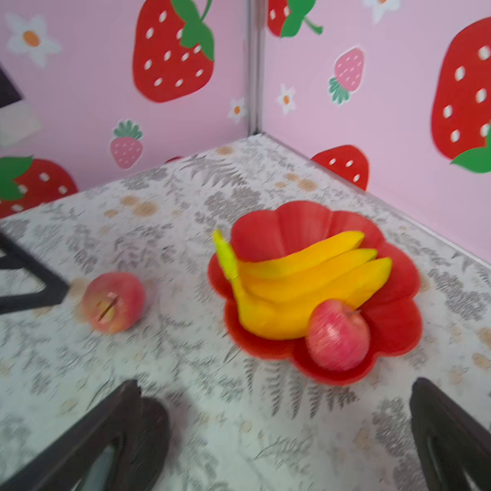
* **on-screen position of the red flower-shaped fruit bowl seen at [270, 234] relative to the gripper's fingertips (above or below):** Above
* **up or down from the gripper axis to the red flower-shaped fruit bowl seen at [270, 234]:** Down
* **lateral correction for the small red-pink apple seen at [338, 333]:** Right
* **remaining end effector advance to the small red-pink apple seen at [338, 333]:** 12.4 cm
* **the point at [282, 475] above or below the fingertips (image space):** Below
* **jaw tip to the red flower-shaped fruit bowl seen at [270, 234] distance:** 32.0 cm
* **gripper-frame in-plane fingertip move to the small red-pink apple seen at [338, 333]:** 6.0 cm right; 9.7 cm down
